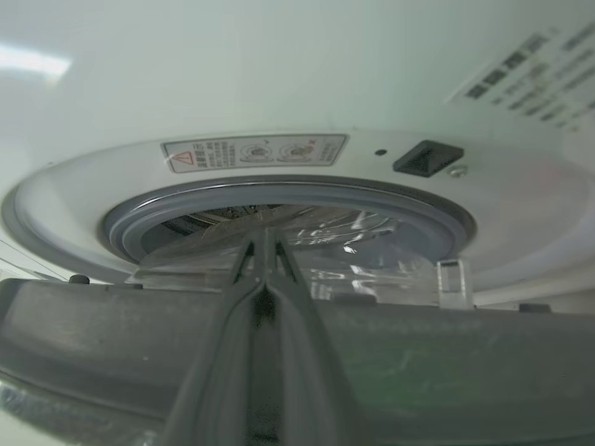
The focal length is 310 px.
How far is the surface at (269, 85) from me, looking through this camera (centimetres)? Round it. Its depth is about 9 centimetres.
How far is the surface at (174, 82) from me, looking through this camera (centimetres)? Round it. Its depth is about 9 centimetres.
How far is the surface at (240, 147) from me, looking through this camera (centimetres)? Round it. Its depth is about 15 centimetres.
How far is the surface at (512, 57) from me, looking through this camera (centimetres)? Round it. Its depth is about 9 centimetres.
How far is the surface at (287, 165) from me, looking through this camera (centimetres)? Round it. Its depth is about 17 centimetres.
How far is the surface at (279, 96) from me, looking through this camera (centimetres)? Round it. Its depth is about 10 centimetres.
